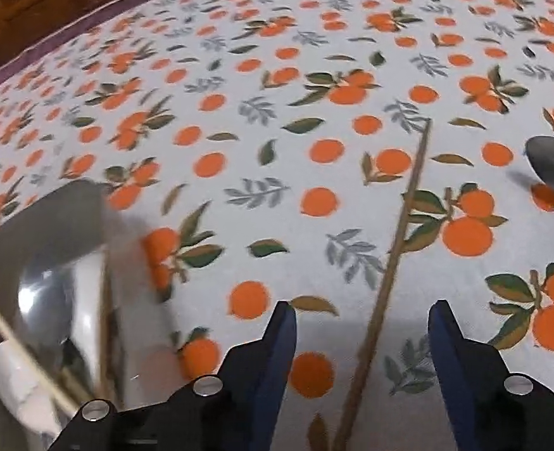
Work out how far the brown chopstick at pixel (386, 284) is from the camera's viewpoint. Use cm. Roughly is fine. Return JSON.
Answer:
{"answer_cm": 18}
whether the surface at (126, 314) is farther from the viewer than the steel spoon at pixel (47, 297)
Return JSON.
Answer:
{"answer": false}
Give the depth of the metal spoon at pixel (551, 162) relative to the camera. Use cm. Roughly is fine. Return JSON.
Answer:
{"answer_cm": 16}
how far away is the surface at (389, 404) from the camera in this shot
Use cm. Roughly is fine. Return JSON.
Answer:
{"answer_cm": 15}
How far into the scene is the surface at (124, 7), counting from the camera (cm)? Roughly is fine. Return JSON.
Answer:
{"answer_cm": 85}
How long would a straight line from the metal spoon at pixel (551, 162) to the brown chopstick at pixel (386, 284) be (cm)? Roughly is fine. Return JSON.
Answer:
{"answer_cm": 11}
